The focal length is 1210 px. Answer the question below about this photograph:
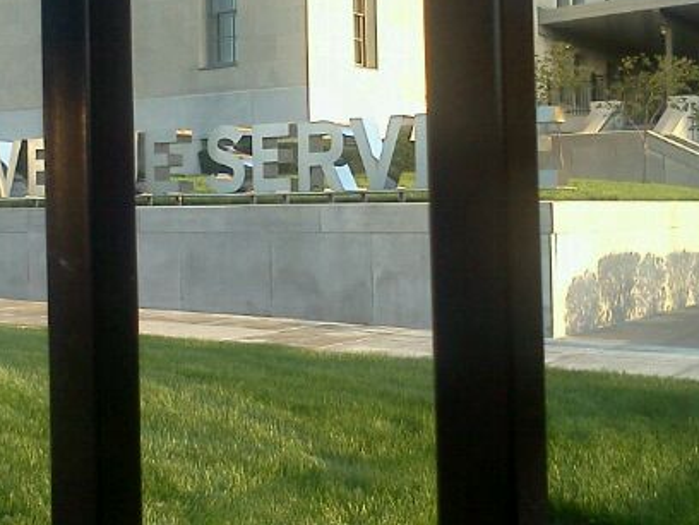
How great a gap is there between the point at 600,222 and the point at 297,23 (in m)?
10.2

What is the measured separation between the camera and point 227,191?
56.8 ft

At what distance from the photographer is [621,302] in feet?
48.6

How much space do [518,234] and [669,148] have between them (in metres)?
27.0

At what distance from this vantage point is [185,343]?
11.8m

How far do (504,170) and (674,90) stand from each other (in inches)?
1224

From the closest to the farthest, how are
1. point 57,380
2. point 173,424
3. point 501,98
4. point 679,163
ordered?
1. point 501,98
2. point 57,380
3. point 173,424
4. point 679,163

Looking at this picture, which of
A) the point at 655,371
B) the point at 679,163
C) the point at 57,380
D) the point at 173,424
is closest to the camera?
the point at 57,380

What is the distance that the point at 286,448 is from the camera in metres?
6.38

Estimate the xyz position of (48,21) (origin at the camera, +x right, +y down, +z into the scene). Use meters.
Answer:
(-0.39, -0.32, 1.55)

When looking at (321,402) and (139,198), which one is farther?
(139,198)

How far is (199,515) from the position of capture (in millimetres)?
5064

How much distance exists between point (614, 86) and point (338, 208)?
22.8m

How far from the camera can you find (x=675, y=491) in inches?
216

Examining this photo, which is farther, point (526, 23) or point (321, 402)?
point (321, 402)

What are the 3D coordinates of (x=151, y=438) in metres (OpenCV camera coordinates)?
(-1.08, 0.96, 6.58)

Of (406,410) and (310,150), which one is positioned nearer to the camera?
(406,410)

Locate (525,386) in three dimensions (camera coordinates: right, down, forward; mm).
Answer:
(177, 125, 1251)

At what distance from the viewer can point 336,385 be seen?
8.81 metres

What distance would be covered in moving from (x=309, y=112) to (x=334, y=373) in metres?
13.7

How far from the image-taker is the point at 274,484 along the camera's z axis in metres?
5.61

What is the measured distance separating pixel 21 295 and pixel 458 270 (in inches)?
690

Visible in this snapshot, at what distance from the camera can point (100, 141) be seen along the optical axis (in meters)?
1.52
